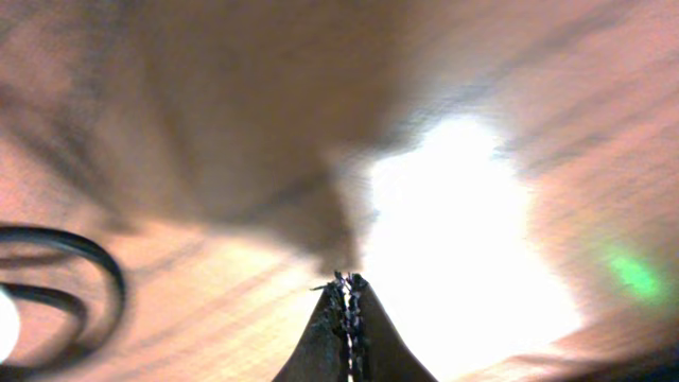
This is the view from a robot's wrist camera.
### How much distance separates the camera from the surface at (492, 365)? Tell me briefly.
The surface at (492, 365) is at a depth of 12.7 cm.

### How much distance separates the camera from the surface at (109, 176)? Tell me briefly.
The surface at (109, 176) is at a depth of 8.8 cm.

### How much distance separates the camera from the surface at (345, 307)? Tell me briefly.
The surface at (345, 307) is at a depth of 8.3 cm.

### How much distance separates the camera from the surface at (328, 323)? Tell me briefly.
The surface at (328, 323) is at a depth of 7.5 cm.

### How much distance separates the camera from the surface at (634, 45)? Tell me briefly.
The surface at (634, 45) is at a depth of 7.0 cm.

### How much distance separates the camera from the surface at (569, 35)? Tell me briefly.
The surface at (569, 35) is at a depth of 7.0 cm.

